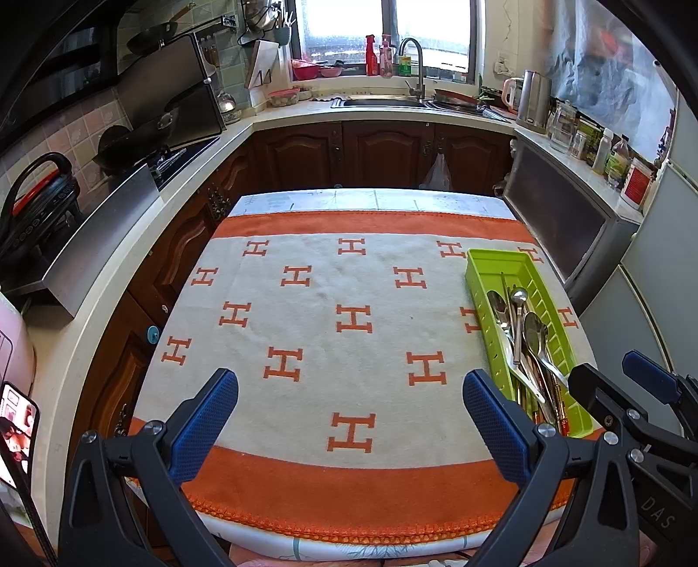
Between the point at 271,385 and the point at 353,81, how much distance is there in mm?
1524

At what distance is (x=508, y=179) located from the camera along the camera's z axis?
0.937m

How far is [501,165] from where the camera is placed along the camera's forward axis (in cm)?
94.4

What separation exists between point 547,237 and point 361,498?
96.1 cm

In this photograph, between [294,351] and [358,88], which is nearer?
[294,351]

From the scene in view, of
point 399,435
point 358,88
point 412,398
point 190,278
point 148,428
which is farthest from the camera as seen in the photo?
point 358,88

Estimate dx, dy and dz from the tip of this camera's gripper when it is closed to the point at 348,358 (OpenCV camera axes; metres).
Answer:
(0.001, 0.041, 0.191)

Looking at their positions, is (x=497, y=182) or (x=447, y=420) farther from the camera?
(x=497, y=182)

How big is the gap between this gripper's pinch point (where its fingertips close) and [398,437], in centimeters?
17.9

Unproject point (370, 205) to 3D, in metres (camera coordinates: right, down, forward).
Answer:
(0.048, -0.195, 0.549)

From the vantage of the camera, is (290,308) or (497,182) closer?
(290,308)

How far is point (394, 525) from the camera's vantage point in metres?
0.191

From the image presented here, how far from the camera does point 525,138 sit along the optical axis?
73.0 centimetres

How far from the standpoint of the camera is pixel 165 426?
0.065m

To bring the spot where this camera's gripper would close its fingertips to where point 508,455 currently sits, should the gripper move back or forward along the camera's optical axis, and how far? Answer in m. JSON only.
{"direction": "back", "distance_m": 0.066}

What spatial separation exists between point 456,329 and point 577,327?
0.758 ft

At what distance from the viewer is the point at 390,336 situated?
0.339 metres

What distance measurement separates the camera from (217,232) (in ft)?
1.694

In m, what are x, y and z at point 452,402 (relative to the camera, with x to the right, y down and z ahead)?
(0.120, 0.122, 0.275)

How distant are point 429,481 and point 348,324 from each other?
0.723 ft

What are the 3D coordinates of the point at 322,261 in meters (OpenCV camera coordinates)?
(-0.041, -0.056, 0.434)

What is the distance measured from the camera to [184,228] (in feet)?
1.774

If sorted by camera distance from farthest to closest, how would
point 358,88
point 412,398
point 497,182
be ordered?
point 358,88
point 497,182
point 412,398

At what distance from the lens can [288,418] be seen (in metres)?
0.274

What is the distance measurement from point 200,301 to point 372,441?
0.335 meters

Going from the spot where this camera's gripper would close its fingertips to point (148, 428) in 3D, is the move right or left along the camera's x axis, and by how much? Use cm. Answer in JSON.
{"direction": "left", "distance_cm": 6.5}

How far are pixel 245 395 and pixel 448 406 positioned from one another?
23.9 cm
